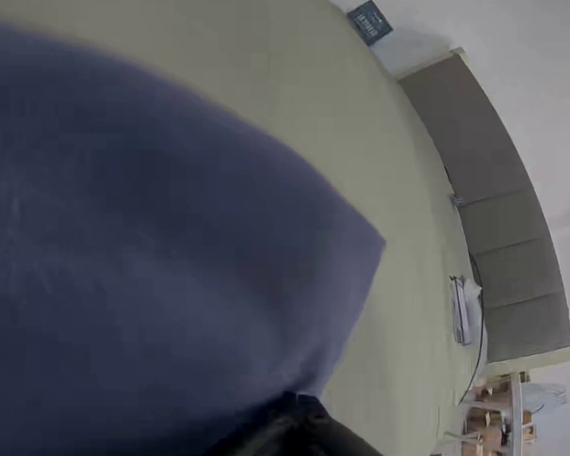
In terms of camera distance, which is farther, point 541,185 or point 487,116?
point 541,185

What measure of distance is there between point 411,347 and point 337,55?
0.42 m

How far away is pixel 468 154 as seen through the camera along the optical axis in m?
0.79

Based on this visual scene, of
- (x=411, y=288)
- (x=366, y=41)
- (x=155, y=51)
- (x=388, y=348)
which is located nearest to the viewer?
(x=155, y=51)

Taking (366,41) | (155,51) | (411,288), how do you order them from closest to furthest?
(155,51) < (411,288) < (366,41)

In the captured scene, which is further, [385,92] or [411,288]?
[385,92]

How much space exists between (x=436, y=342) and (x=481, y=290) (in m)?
0.42

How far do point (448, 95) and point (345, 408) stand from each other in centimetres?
110.8

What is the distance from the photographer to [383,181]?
13.12 inches

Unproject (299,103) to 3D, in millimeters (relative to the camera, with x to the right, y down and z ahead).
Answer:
(11, -107, 230)

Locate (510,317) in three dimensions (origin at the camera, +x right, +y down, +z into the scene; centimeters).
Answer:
(63.9, 22.4, 60.7)

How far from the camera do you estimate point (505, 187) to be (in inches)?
27.44

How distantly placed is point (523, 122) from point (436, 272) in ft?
5.50

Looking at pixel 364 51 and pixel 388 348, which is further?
pixel 364 51

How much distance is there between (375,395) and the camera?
0.612 ft

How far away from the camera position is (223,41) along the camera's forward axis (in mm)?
175

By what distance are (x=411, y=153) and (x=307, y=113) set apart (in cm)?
39.5

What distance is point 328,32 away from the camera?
428 mm

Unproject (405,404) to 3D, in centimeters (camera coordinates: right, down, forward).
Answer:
(11.6, 16.5, 22.0)

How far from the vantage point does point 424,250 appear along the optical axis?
39.9 centimetres

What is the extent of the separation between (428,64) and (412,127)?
0.55 m

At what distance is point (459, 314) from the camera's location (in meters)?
0.51

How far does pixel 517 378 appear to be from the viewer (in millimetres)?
577
